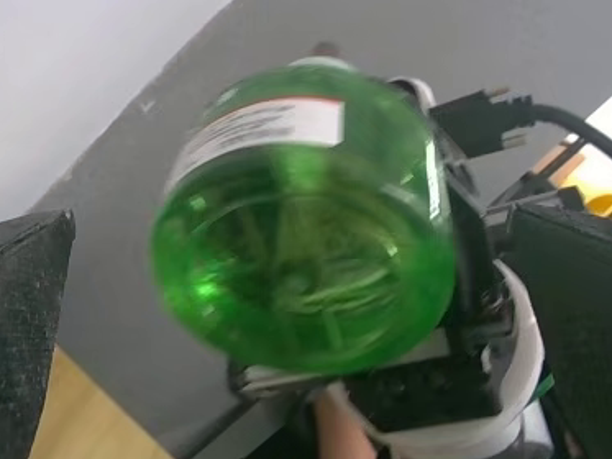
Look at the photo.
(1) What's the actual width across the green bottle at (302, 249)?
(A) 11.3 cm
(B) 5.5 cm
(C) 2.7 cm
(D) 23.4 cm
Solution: B
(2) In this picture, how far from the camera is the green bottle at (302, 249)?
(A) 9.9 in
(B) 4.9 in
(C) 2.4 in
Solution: B
